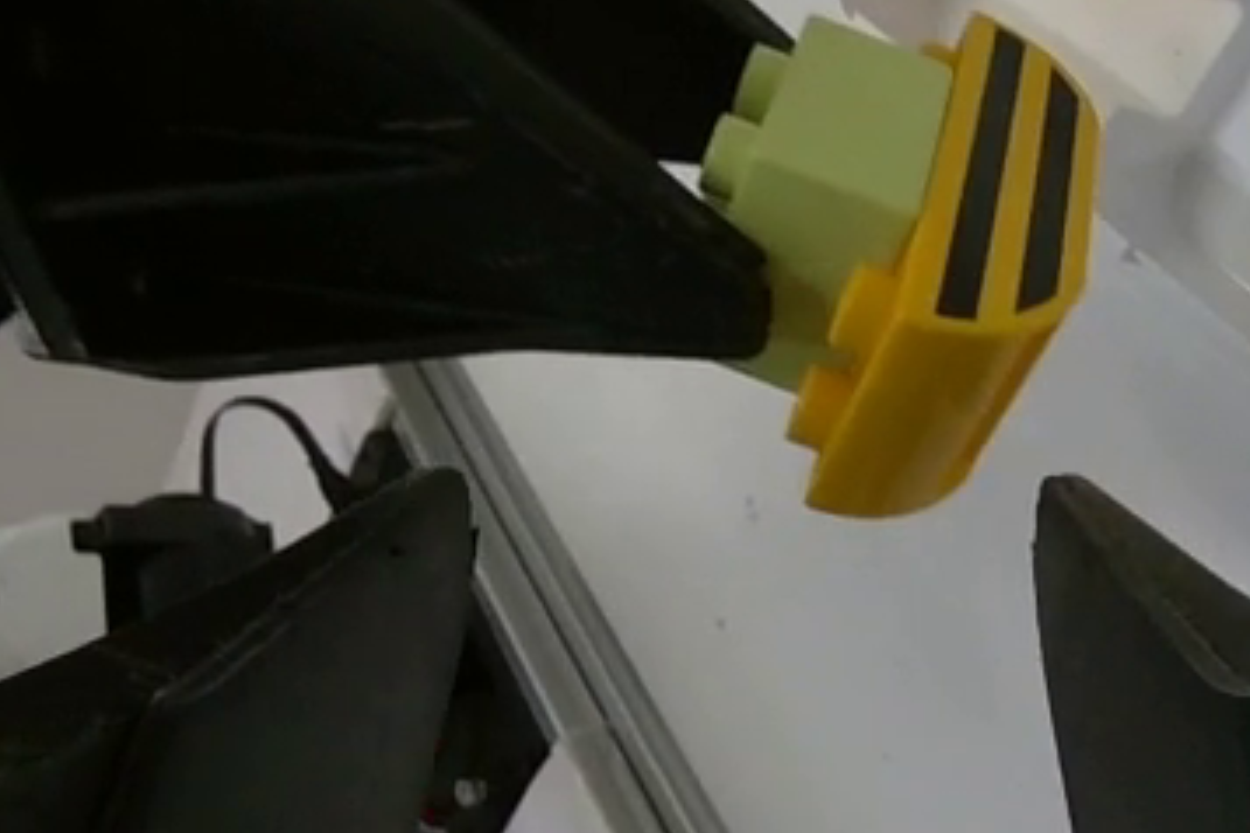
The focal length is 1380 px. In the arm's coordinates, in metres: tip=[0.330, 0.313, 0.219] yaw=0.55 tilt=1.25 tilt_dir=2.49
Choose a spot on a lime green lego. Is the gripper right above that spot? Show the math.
Lime green lego: at (821, 155)
Going straight down, the gripper lands at: (812, 504)
Error right in the picture ~ 0.011 m
Error up in the picture ~ 0.037 m
Picture right, in the arm's axes = (cos(yaw), sin(yaw)) = (cos(0.55), sin(0.55)) = (0.853, 0.523)
Picture up, in the arm's axes = (-sin(yaw), cos(yaw)) = (-0.523, 0.853)
Move = error right * picture right + error up * picture up = 0.011 * (0.853, 0.523) + 0.037 * (-0.523, 0.853) = (-0.010, 0.037) m
New position = tip + move = (0.330, 0.313) + (-0.010, 0.037) = (0.320, 0.350) m
Length of the move = sqrt((-0.010)**2 + 0.037**2) = 0.038 m
Lined up (within 0.02 m)? 0.038 >= 0.02, so no
